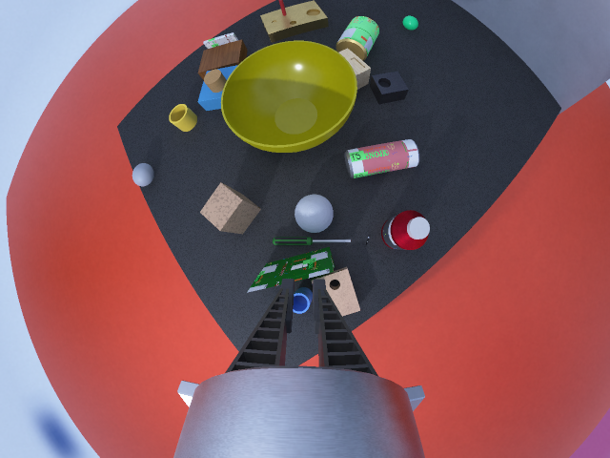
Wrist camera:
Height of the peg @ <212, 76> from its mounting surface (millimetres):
36
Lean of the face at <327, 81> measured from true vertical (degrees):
41
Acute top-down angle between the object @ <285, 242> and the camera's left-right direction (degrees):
0
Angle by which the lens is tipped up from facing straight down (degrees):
8
